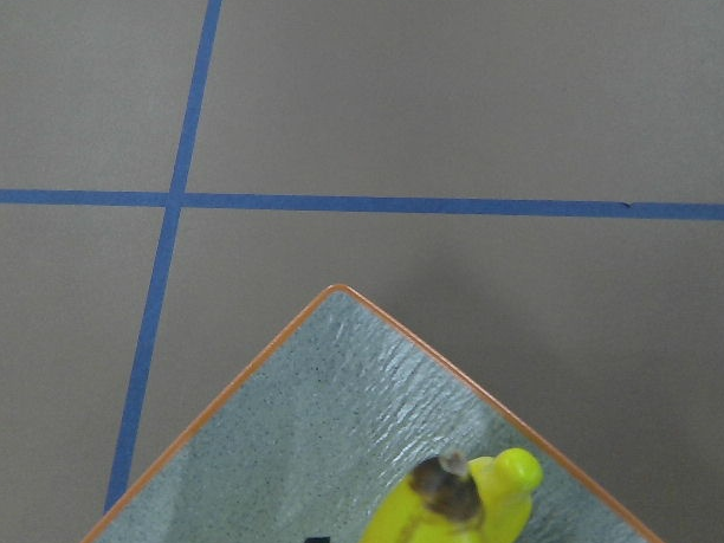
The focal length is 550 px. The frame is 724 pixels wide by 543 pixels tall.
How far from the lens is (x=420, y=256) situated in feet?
1.048

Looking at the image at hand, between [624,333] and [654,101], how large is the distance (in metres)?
0.150

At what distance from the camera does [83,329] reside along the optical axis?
0.324 metres

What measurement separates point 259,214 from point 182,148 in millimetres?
74

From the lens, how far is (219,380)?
307 mm

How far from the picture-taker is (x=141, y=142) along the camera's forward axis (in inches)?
14.29

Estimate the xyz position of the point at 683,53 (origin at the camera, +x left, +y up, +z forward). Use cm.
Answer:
(-20.3, 13.8, 34.7)

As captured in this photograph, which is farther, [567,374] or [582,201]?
[582,201]

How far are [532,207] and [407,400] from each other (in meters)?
0.147

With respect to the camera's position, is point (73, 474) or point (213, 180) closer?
point (73, 474)

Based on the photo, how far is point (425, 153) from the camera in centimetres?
34.1

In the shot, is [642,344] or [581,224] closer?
[642,344]

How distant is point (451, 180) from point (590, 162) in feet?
0.273

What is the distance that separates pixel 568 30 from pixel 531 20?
0.081 ft

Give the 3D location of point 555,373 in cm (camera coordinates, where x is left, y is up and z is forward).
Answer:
(-10.2, -5.4, 29.1)

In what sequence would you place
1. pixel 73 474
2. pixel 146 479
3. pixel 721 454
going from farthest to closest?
pixel 73 474 > pixel 721 454 > pixel 146 479

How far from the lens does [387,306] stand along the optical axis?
31.2 centimetres

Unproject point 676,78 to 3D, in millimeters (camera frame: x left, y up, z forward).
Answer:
(-195, 120, 341)

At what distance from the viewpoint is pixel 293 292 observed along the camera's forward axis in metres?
0.319

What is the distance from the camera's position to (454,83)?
1.164 feet

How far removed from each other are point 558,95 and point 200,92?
0.771ft

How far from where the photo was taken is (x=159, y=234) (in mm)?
340

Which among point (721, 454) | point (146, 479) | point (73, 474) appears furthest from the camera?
point (73, 474)
